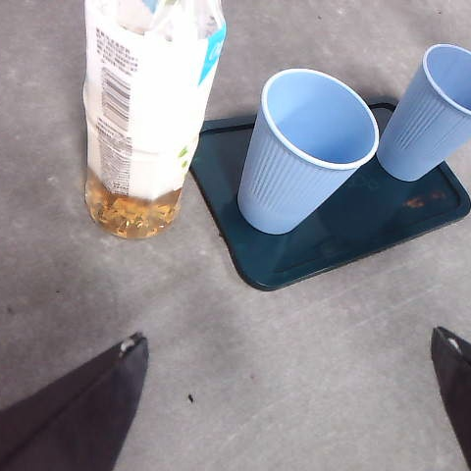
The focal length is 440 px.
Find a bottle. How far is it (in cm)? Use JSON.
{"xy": [153, 49], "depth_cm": 19.1}
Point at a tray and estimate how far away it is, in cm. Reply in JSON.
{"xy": [376, 211], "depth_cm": 42.5}
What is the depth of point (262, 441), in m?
0.294
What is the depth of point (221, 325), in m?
0.322
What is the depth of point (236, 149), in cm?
40.2
